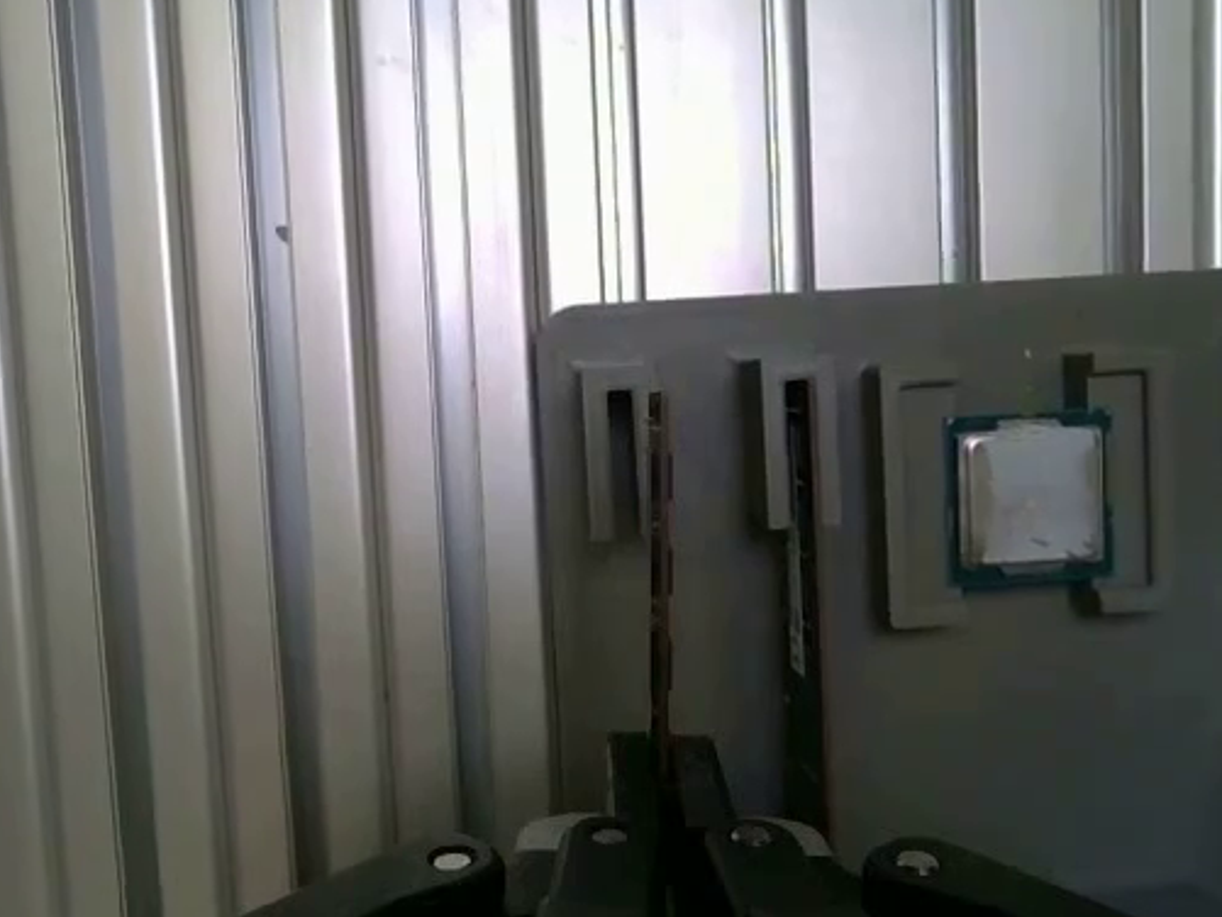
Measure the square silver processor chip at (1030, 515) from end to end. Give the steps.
Real size ≈ 3.2 cm
Opposite edges: (1030, 420), (1030, 571)
Size in pixels = 571 − 420 = 151 px
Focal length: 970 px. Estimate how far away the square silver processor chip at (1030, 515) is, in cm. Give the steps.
Distance = focal length × real size ÷ size in pixels = 970 × 3.2 ÷ 151 = 20.6 cm
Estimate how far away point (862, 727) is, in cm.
21.5
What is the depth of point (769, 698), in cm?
21.3
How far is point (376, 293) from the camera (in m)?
0.214
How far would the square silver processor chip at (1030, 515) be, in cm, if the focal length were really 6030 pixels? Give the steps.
Distance = focal length × real size ÷ size in pixels = 6030 × 3.2 ÷ 151 = 127.8 cm
